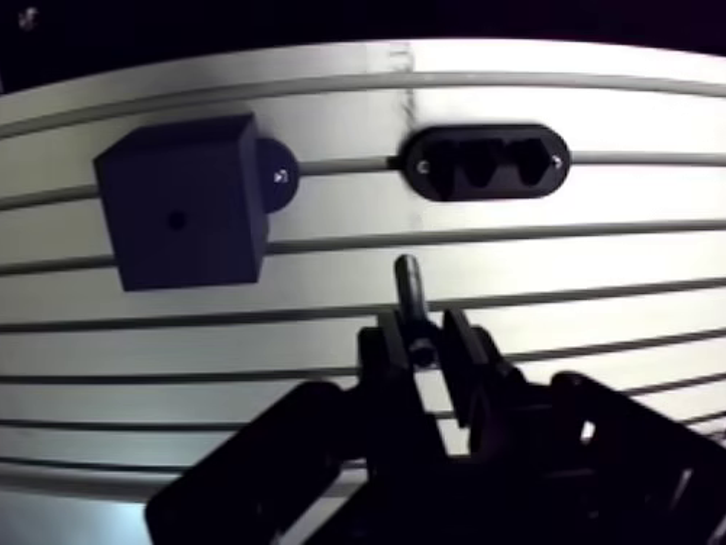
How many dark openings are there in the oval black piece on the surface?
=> There are three openings in the oval black piece.
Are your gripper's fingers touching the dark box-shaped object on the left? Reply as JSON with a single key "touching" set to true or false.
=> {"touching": false}
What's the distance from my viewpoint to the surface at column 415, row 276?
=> roughly 20.1 cm
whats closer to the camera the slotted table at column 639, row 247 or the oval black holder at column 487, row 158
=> the oval black holder
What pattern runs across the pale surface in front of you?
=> Long parallel grooves
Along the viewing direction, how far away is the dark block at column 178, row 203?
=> roughly 25.8 cm
